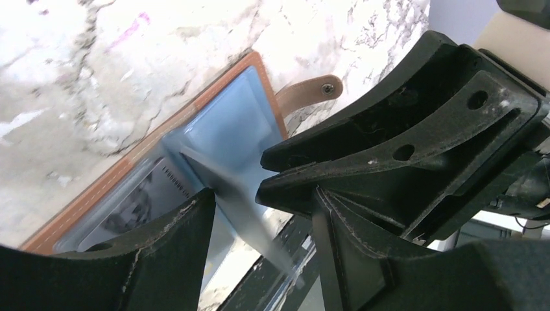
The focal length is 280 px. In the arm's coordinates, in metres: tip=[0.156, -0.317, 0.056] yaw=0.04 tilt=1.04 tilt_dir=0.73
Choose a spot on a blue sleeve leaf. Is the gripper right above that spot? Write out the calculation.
Blue sleeve leaf: at (224, 178)
Spot straight below the gripper: (263, 194)
Gap right in the image ≈ -0.017 m
Gap up in the image ≈ 0.011 m
Image right, in the arm's axes = (cos(yaw), sin(yaw)) = (cos(0.04), sin(0.04)) = (0.999, 0.040)
Image up, in the arm's axes = (-sin(yaw), cos(yaw)) = (-0.040, 0.999)
Move = gap right * image right + gap up * image up = -0.017 * (0.999, 0.040) + 0.011 * (-0.040, 0.999) = (-0.017, 0.010) m
Target = tip + move = (0.156, -0.317) + (-0.017, 0.010) = (0.139, -0.307) m
Length of the move = sqrt((-0.017)^2 + 0.010^2) = 0.01972 m
Lined up (within 0.02 m)? 0.01972 < 0.02, so yes
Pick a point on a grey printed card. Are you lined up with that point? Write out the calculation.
Grey printed card: at (133, 209)
Spot straight below the gripper: (263, 194)
Gap right in the image ≈ -0.047 m
Gap up in the image ≈ -0.004 m
Image right, in the arm's axes = (cos(yaw), sin(yaw)) = (cos(0.04), sin(0.04)) = (0.999, 0.040)
Image up, in the arm's axes = (-sin(yaw), cos(yaw)) = (-0.040, 0.999)
Move = gap right * image right + gap up * image up = -0.047 * (0.999, 0.040) + (-0.004) * (-0.040, 0.999) = (-0.047, -0.006) m
Target = tip + move = (0.156, -0.317) + (-0.047, -0.006) = (0.109, -0.323) m
Length of the move = sqrt((-0.047)^2 + (-0.006)^2) = 0.047 m
Lined up (within 0.02 m)? 0.047 >= 0.02, so no
